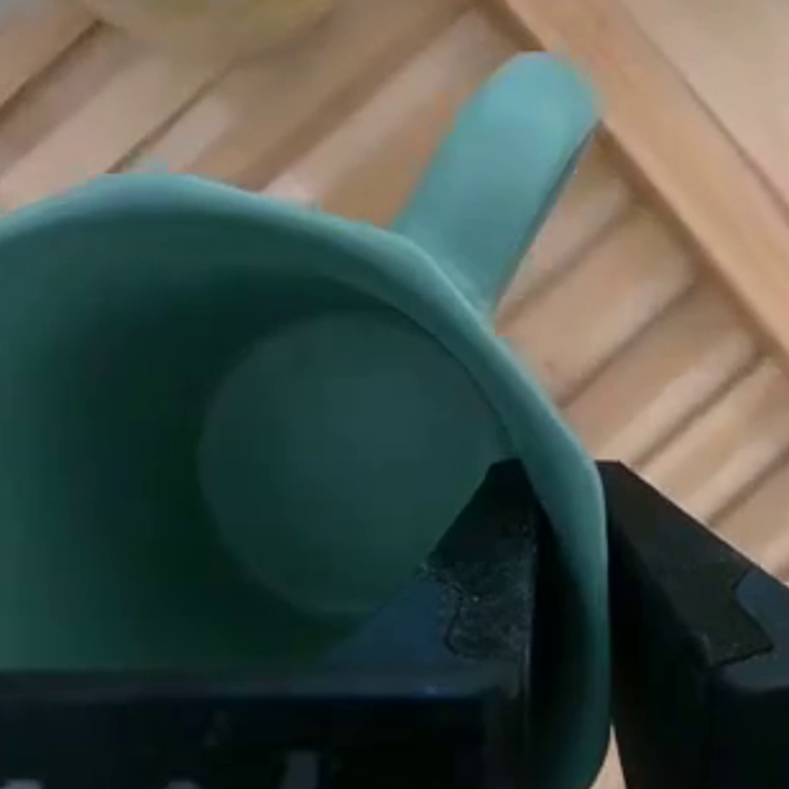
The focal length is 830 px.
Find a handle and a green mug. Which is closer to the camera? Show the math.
Handle: pixel (509, 151), depth ≈ 9.9 cm
Green mug: pixel (164, 409), depth ≈ 14.7 cm
Compare the depths: 9.9 < 14.7
Answer: handle
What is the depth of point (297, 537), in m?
0.16
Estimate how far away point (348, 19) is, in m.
0.20
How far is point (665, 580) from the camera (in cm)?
7.4
